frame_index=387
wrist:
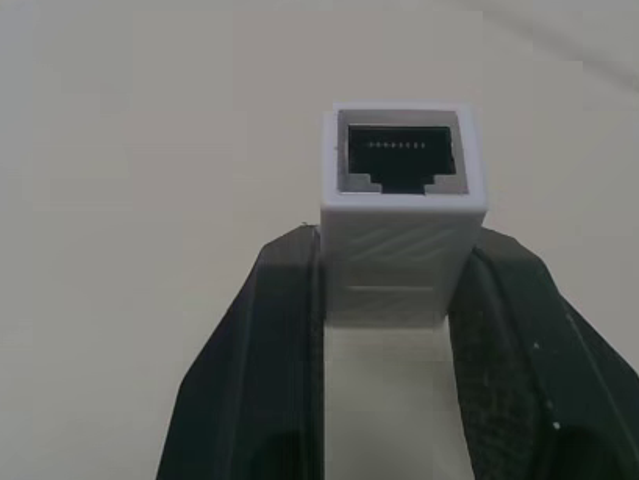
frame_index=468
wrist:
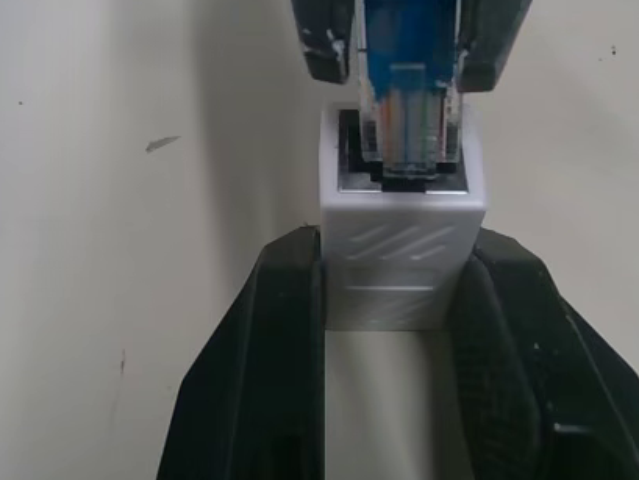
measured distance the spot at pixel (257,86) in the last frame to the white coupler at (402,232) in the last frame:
7 centimetres
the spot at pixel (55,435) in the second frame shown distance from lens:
9 centimetres
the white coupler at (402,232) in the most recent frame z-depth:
8 centimetres
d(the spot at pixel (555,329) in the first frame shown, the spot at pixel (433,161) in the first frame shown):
3 centimetres
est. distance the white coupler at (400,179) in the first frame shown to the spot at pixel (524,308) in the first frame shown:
2 centimetres
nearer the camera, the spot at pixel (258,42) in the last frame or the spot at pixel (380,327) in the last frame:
the spot at pixel (380,327) in the last frame
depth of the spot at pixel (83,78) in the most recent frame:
14 centimetres
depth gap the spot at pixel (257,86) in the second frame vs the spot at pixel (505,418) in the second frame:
7 centimetres
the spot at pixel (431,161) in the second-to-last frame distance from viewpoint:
8 centimetres
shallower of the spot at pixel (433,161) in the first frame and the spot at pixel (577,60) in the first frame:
the spot at pixel (433,161) in the first frame
